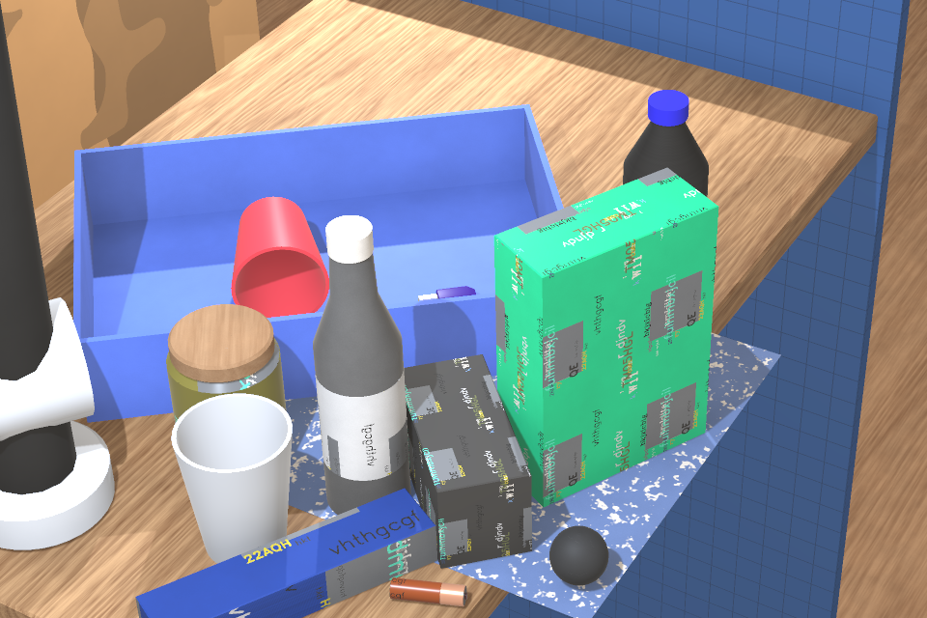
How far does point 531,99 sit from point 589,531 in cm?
61.0

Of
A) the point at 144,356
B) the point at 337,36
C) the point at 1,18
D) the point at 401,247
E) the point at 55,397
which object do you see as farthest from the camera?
the point at 337,36

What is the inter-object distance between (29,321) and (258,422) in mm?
174

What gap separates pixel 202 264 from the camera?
5.490ft

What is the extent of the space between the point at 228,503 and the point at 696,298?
34.9cm

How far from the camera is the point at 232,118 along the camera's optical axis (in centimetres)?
185.7

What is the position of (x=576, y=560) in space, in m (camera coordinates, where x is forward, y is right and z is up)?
(1.349, 0.075, -0.166)

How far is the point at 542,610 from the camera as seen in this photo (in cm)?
247.4

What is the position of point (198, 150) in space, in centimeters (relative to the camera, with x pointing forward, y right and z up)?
(169.3, -22.0, 13.2)

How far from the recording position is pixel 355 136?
1708mm

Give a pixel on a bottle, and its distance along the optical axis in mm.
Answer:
[359, 377], 1348 mm

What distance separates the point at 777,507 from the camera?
7.105 ft

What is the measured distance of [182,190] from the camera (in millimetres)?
1715

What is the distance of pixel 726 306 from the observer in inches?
64.09

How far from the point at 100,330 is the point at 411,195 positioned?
0.984 feet

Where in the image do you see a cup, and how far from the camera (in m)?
(239, 494), 1.342 m

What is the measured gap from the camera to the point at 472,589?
1375mm

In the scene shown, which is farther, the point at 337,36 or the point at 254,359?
the point at 337,36

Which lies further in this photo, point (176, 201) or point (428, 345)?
point (176, 201)
